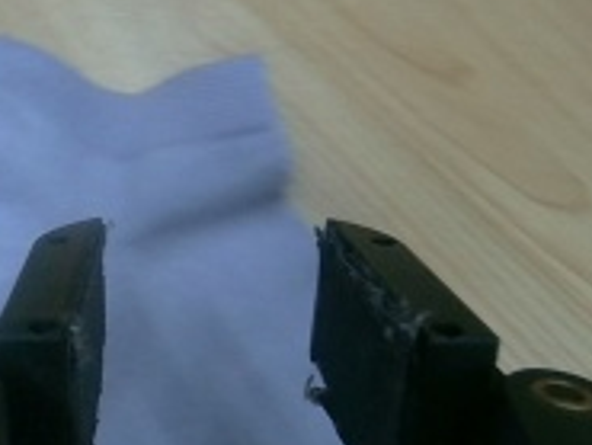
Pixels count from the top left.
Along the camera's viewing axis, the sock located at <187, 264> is 15.3 cm out.
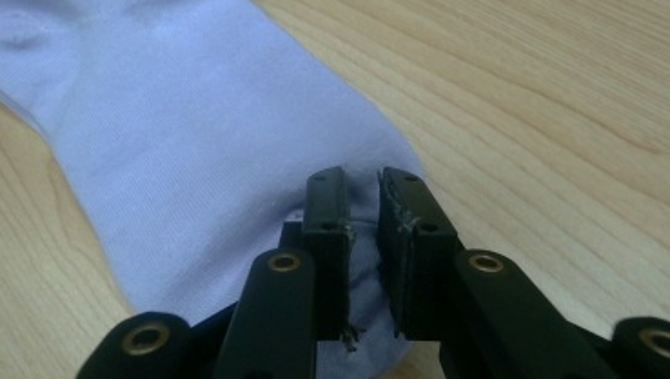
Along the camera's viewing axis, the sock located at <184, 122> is 11.2 cm out.
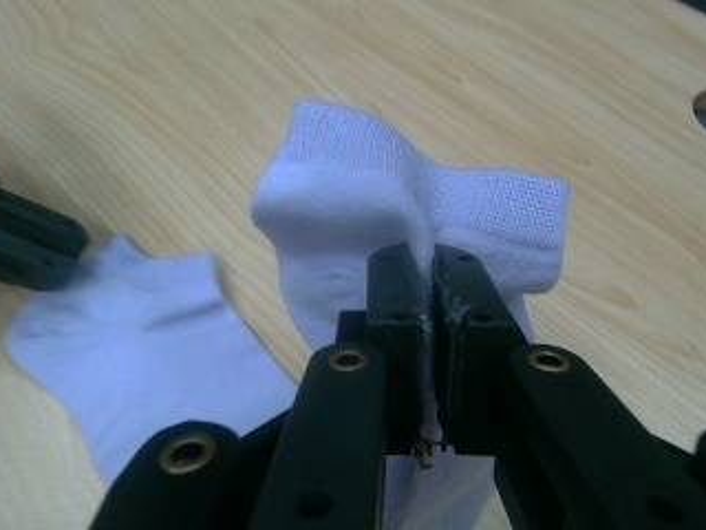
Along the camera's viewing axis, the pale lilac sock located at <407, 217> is 9.2 cm out.
